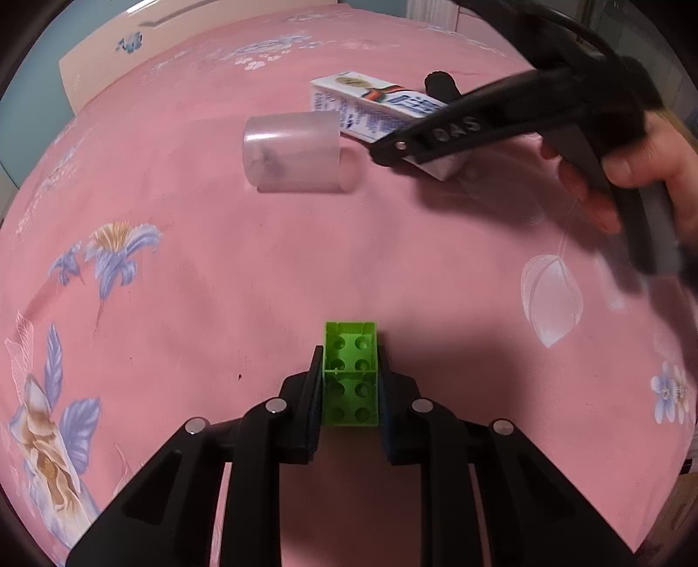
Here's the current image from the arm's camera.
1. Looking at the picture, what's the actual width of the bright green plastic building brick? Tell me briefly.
Just about 2.1 cm.
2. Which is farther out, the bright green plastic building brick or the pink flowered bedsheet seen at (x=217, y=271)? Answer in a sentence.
It's the pink flowered bedsheet.
